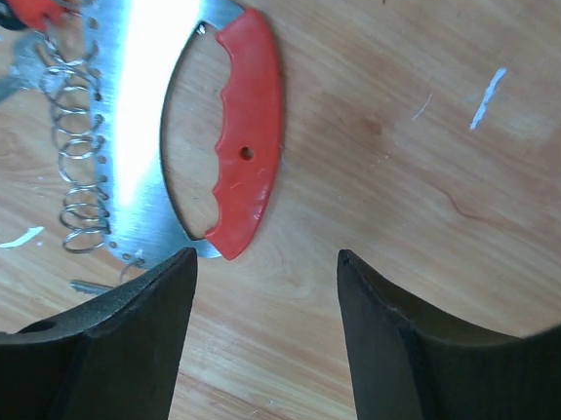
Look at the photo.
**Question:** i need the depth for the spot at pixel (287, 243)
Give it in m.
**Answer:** Approx. 0.20 meters.

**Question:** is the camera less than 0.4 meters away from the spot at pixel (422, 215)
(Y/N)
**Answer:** Y.

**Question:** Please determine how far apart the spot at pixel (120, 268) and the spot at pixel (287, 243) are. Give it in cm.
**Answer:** Approx. 10 centimeters.

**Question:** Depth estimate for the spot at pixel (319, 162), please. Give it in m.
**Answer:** Approx. 0.18 meters.

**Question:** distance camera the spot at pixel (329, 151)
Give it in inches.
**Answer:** Approx. 7 inches.

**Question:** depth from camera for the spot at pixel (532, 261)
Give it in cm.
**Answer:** Approx. 19 centimeters.

